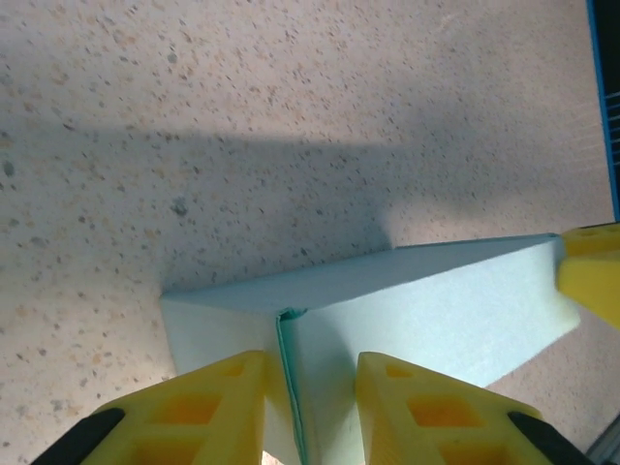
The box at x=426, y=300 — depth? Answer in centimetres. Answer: 11.2 cm
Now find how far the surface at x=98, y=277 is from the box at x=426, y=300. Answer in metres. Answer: 0.127 m
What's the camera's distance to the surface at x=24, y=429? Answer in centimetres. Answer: 13.4 cm
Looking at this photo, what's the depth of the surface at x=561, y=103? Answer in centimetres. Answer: 47.5 cm
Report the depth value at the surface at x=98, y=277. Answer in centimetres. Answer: 15.2 cm
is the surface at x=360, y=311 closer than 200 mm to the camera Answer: yes
